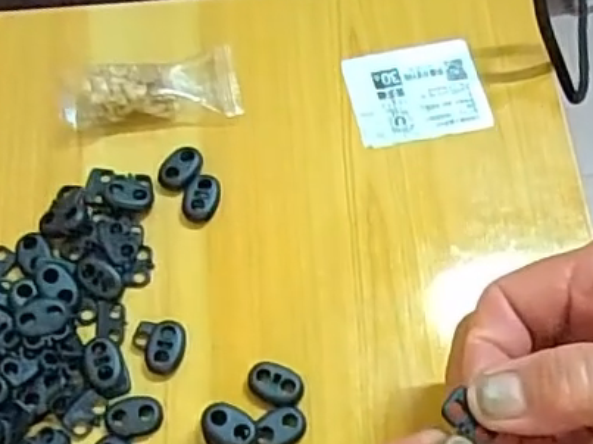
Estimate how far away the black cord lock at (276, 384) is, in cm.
31.5
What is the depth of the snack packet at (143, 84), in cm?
36.8
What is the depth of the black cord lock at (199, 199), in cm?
34.9
